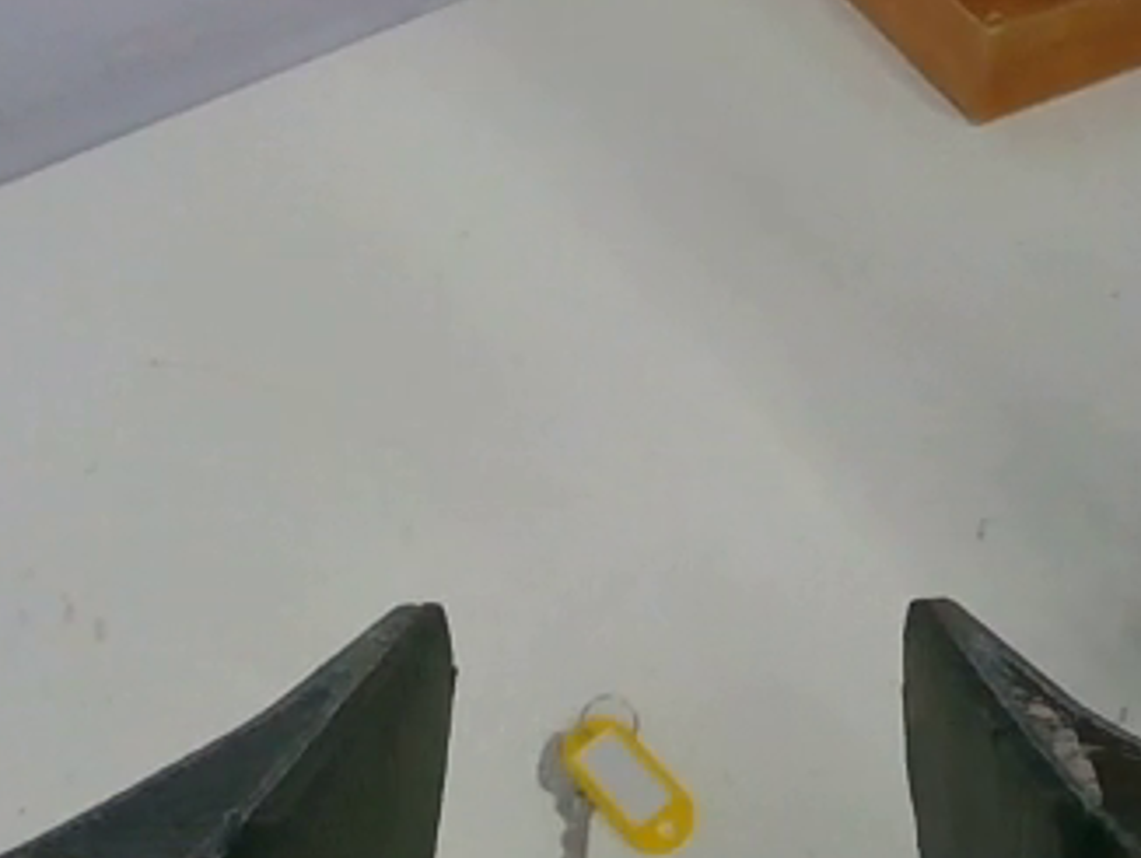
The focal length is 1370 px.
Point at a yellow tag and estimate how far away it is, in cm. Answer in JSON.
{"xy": [628, 786], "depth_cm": 40.3}
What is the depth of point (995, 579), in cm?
44.5
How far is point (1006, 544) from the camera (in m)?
0.453
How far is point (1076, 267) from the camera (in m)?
0.532
